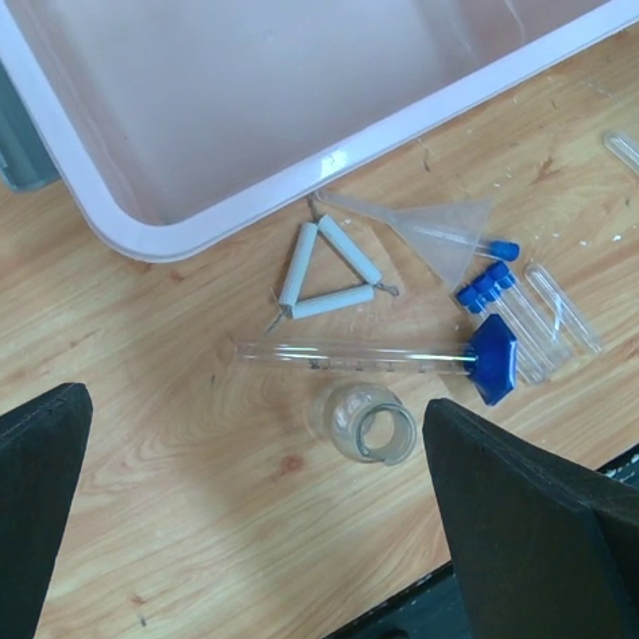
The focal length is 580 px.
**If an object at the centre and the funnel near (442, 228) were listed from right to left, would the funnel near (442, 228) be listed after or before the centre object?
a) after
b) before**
b) before

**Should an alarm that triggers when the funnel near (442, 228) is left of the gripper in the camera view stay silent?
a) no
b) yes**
b) yes

